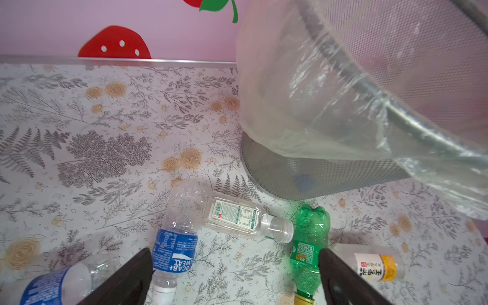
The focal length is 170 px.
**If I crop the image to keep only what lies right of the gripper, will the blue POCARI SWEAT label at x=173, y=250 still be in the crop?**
No

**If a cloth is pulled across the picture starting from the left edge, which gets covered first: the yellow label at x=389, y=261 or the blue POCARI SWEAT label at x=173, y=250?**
The blue POCARI SWEAT label

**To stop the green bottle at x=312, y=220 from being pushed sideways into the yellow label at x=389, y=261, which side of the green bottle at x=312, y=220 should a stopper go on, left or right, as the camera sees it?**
Right

